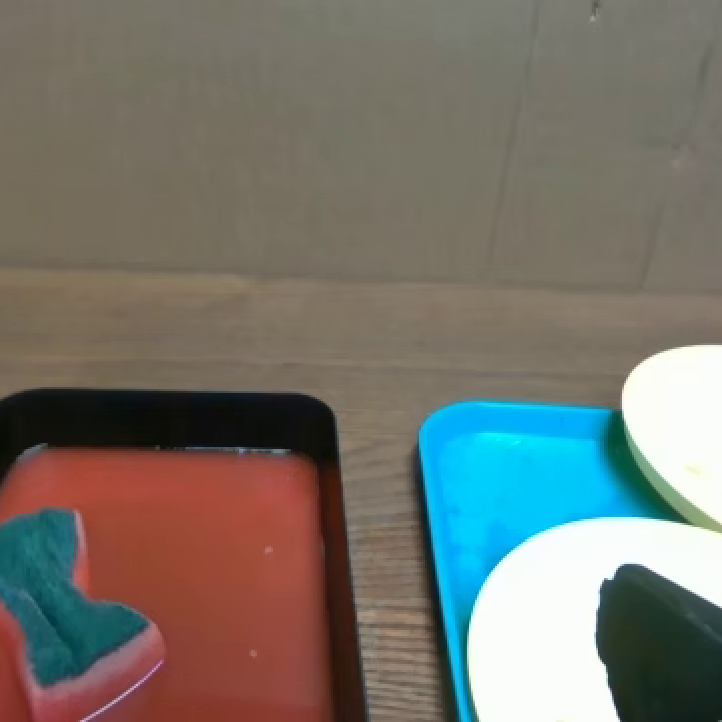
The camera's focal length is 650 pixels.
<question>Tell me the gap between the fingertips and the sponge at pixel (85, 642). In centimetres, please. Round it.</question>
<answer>18 cm in a straight line.</answer>
